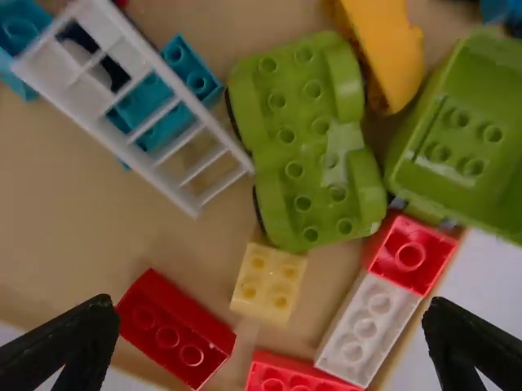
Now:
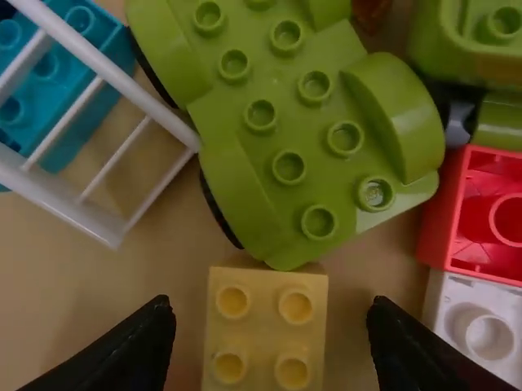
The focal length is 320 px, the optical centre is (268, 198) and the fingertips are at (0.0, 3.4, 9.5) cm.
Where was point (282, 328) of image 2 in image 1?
[279, 280]
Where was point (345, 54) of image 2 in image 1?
[352, 143]
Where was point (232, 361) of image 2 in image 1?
[250, 290]
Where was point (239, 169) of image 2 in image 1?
[275, 196]
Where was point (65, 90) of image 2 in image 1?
[179, 123]
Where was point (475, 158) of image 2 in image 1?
[401, 221]
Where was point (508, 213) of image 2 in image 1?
[407, 252]
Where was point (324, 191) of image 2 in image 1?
[318, 219]
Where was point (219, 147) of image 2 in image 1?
[267, 180]
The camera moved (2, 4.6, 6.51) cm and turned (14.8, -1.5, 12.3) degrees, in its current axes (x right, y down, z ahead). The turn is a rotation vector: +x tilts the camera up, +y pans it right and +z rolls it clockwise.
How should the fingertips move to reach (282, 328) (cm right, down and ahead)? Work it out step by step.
Same point in image 1: (279, 280)
Lens distortion: small
With the camera's turn undone = (279, 280) rotated by (-14.8, 1.5, -12.3) degrees = (318, 370)
Shift in y = 370 - 328 = 42 px
Pixels from centre = 370 - 198 = 172 px
Depth = (focal length * move down - pixels from centre * move ahead) / shift = (320 * 4.6 - 172 * 6.51) / 42 = (1472 - 1119.72) / 42 = 352.28 / 42 = 8.4 cm
Right of the camera = (x - centre x) * depth / focal length = (282 - 268) * 8.4 / 320 = 0.4 cm
Down from the camera = (y - centre y) * depth / focal length = (328 - 198) * 8.4 / 320 = 3.4 cm
From the fingertips = (right, down, depth) - fingertips = (0.4, 3.4, 8.4) - (0.0, 3.4, 9.5) = (0.4, 0.0, -1.1) cm
Is that point where the fingertips would close? yes
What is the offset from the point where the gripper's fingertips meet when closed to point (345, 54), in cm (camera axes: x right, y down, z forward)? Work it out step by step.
Same point in image 1: (352, 143)
Lens distortion: small
With the camera's turn undone = (352, 143) rotated by (-14.8, 1.5, -12.3) degrees = (355, 208)
Shift in y = 208 - 54 = 154 px
Pixels from centre = 208 - 198 = 10 px
Depth = (focal length * move down - pixels from centre * move ahead) / shift = (320 * 4.6 - 10 * 6.51) / 154 = (1472 - 65.1) / 154 = 1406.9 / 154 = 9.1 cm
Right of the camera = (x - centre x) * depth / focal length = (345 - 268) * 9.1 / 320 = 2.2 cm
Down from the camera = (y - centre y) * depth / focal length = (54 - 198) * 9.1 / 320 = -4.1 cm
From the fingertips = (right, down, depth) - fingertips = (2.2, -4.1, 9.1) - (0.0, 3.4, 9.5) = (2.2, -7.5, -0.4) cm
Is that point where the fingertips would close? no
